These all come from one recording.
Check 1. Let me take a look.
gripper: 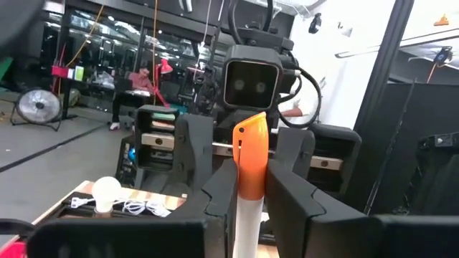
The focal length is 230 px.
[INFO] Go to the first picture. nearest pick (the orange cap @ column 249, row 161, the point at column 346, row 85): orange cap @ column 249, row 161
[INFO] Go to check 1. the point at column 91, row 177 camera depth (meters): 2.45
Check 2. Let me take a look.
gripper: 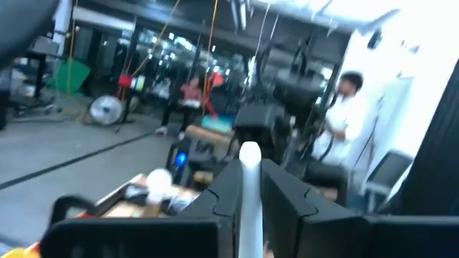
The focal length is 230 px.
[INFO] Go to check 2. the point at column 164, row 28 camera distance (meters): 4.47
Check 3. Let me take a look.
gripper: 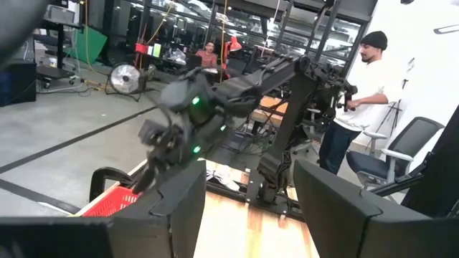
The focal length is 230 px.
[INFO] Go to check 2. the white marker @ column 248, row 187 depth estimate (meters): 0.10
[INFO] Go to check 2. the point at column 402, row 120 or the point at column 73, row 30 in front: point at column 402, row 120
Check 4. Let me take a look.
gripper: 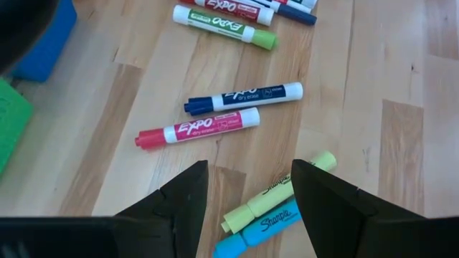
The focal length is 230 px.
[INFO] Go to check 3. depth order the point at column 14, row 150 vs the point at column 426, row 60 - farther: point at column 426, row 60
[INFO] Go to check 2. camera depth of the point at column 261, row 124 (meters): 0.24
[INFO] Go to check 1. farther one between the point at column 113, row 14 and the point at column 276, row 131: point at column 113, row 14
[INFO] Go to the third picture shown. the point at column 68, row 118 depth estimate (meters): 2.75
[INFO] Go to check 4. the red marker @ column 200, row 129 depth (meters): 0.22
